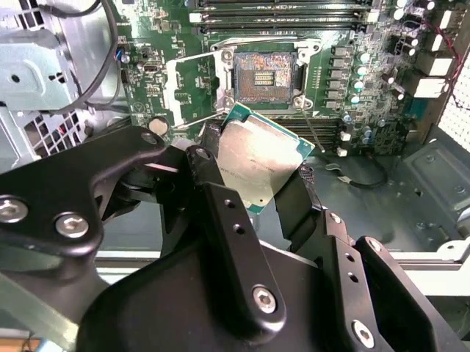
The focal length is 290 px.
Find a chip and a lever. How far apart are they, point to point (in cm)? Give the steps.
Chip: at (258, 156), depth ≈ 14.4 cm
Lever: at (311, 127), depth ≈ 31.3 cm
Difference in the image plane ≈ 8.3 cm
Depth difference = 31.3 - 14.4 = 16.9 cm
Distance = √(difference in the image plane² + depth difference²) = √(8.3² + 16.9²) = 18.8 cm
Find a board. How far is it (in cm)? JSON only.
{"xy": [382, 125], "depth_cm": 31.1}
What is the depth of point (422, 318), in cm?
8.5
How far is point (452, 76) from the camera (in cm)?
25.0
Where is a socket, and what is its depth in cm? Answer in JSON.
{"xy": [266, 74], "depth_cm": 28.3}
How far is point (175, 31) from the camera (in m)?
0.27
